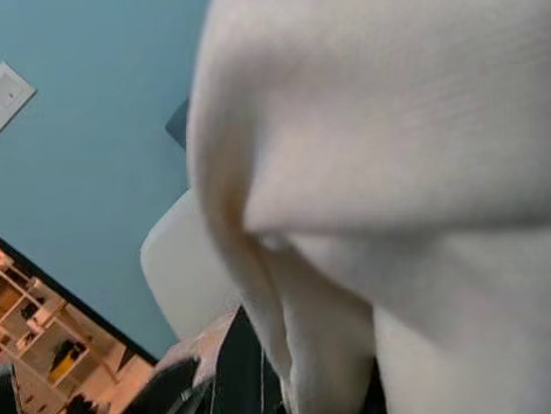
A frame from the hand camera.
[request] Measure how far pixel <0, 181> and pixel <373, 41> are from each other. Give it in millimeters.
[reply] Roughly 1063 mm in a straight line.
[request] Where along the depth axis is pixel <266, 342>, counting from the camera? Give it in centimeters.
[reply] 6.4 cm from the camera.
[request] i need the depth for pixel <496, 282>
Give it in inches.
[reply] Roughly 2.0 in from the viewpoint.
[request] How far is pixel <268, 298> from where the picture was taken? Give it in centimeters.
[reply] 6.2 cm, roughly.
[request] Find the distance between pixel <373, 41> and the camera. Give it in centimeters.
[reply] Its depth is about 4.8 cm.
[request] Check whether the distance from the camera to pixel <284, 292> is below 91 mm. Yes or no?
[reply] yes
